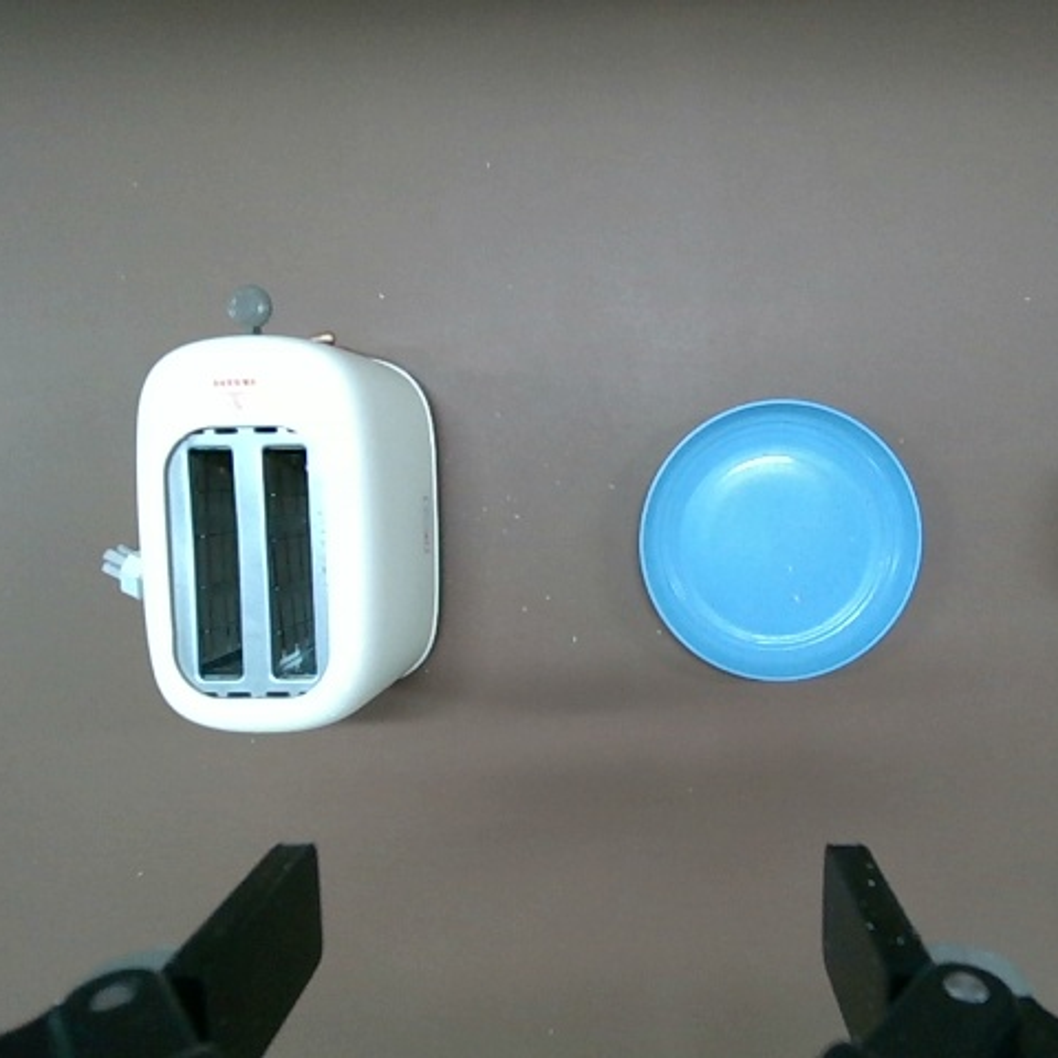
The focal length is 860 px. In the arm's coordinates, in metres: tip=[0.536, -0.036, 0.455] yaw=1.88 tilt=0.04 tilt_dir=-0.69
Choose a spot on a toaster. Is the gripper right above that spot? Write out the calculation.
Toaster: pixel (281, 574)
Going straight down, the gripper lands at: (634, 554)
Gap right in the image ≈ -0.199 m
Gap up in the image ≈ 0.011 m (as if seen from straight overhead; perspective puts the point's pixel below the landing spot)
Image right, in the arm's axes = (cos(yaw), sin(yaw)) = (cos(1.88), sin(1.88)) = (-0.304, 0.953)
Image up, in the arm's axes = (-sin(yaw), cos(yaw)) = (-0.953, -0.304)
Move = gap right × image right + gap up × image up = -0.199 × (-0.304, 0.953) + 0.011 × (-0.953, -0.304) = (0.050, -0.193) m
Goal = tip + move = (0.536, -0.036) + (0.050, -0.193) = (0.586, -0.229) m
Distance to move = √(0.050² + (-0.193)²) = 0.199 m
Lined up (within 0.02 m)? 0.199 ≥ 0.02, so no
